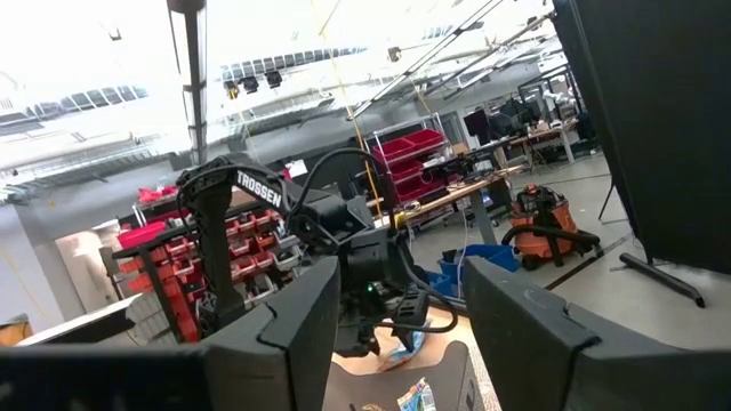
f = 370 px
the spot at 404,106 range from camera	5.76 m.
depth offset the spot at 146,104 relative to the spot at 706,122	2.65 m.
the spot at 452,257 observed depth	3.29 m.
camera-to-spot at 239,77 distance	4.58 m.
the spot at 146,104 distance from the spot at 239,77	1.11 m.
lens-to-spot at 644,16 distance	1.68 m.
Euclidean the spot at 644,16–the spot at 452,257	2.14 m.
